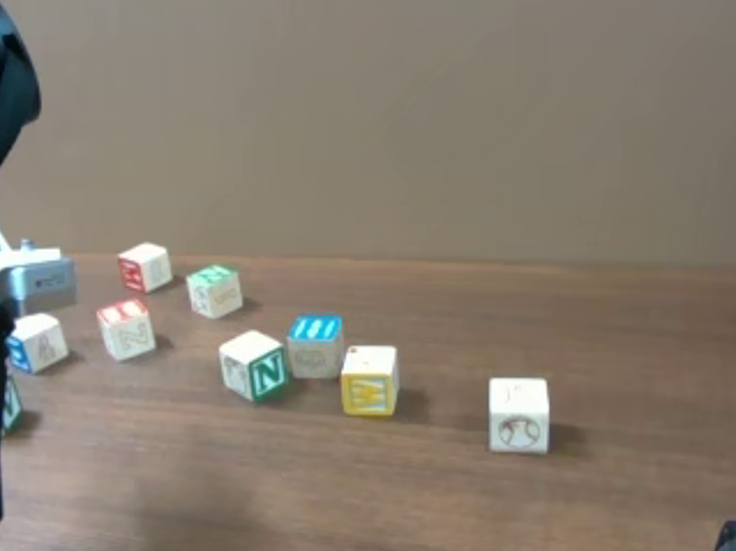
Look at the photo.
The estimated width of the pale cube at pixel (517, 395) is 3.0 centimeters.
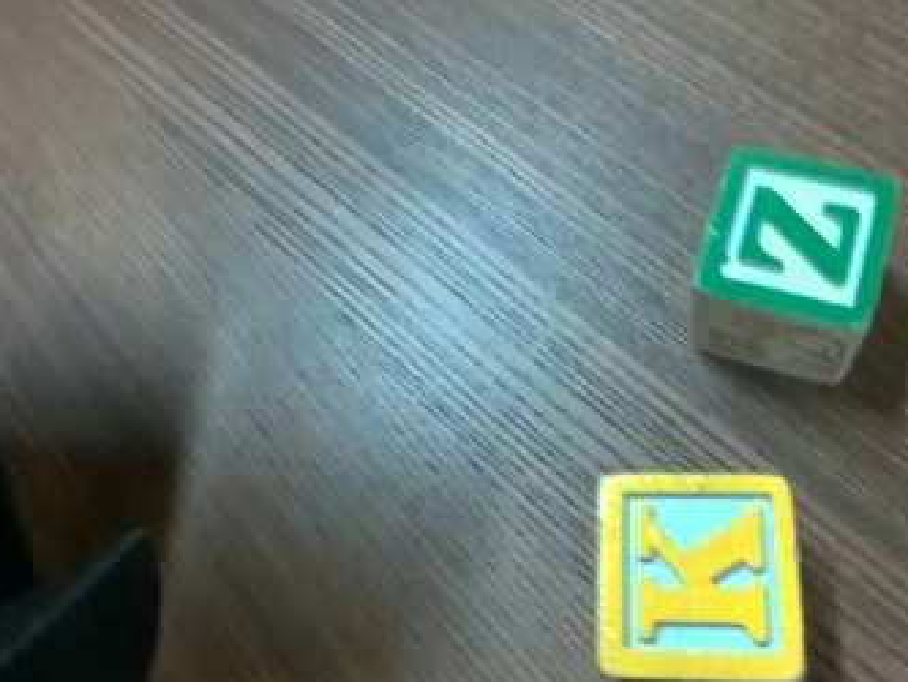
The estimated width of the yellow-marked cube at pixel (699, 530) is 3.1 centimeters.
